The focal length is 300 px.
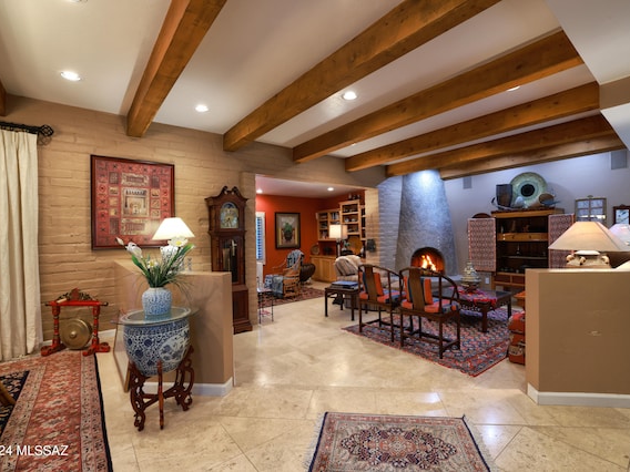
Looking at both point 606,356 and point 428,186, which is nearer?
point 606,356

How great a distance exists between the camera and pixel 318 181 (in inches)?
224

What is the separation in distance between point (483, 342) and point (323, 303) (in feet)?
10.2

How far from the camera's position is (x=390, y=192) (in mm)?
6676

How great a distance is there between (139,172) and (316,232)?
19.9 feet

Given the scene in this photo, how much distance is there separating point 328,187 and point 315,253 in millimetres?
2597

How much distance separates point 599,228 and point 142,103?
4.32m

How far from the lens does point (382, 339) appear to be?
3792 millimetres

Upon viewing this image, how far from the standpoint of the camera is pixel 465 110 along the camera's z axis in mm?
3740

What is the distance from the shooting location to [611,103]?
2.53 meters

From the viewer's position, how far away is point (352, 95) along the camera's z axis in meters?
3.24

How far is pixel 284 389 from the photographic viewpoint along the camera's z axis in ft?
8.44

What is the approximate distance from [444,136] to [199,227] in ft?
12.6

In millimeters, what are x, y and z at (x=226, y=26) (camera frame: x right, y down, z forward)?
(-621, -1494, 2182)

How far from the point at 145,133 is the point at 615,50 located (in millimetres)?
4740

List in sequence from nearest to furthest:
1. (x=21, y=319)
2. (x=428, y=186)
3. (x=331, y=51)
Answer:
(x=331, y=51) < (x=21, y=319) < (x=428, y=186)

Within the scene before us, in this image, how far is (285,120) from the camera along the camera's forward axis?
3.25 meters

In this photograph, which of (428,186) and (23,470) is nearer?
(23,470)

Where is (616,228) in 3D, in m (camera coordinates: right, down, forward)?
(4.43, -0.11, 4.27)

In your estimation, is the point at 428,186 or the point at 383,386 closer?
the point at 383,386

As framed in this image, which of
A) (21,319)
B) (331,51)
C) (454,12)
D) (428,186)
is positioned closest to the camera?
(454,12)

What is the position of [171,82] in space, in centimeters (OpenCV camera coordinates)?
(-118, -127, 256)

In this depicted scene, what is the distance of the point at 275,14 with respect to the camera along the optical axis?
2051 millimetres
